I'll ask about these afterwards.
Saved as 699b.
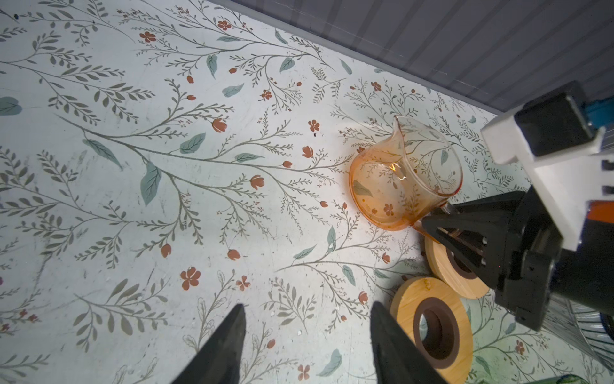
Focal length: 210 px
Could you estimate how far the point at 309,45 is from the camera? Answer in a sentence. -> That's 33.1 cm.
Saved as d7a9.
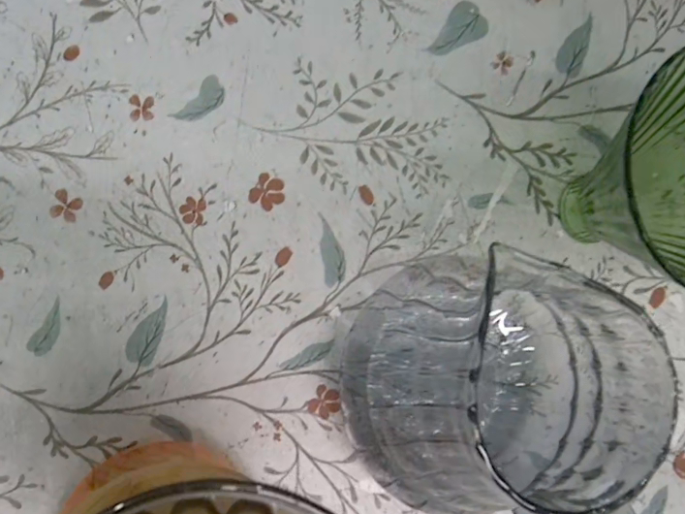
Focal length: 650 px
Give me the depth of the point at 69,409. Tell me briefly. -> Roughly 26.9 cm.
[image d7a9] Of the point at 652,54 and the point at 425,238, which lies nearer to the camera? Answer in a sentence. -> It's the point at 425,238.
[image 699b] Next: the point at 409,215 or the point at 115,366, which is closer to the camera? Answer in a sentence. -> The point at 115,366 is the nearer one.
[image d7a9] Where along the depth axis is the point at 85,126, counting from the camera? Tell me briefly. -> Close to 28.6 cm.
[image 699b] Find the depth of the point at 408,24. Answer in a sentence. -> The point at 408,24 sits about 35.2 cm away.
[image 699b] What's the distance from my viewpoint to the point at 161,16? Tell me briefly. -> 26.1 cm.
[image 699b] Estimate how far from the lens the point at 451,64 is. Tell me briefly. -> Roughly 40.9 cm.
